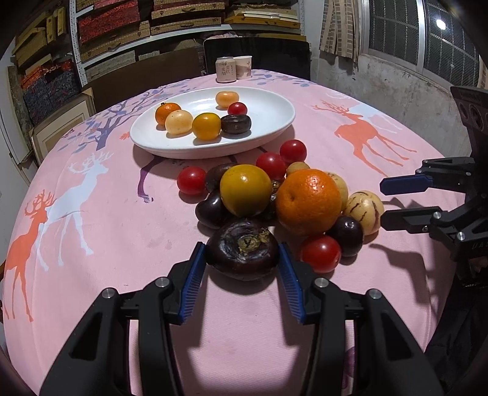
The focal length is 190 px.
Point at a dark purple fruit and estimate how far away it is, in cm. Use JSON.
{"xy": [241, 249], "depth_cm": 11.1}
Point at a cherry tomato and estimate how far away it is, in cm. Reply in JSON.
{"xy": [319, 250], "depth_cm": 11.1}
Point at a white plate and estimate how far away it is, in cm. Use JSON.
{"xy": [271, 113], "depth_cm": 29.5}
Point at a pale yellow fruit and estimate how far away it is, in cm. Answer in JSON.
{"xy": [365, 206], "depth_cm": 12.8}
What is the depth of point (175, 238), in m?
0.150
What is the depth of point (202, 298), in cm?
11.5
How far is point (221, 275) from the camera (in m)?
0.127
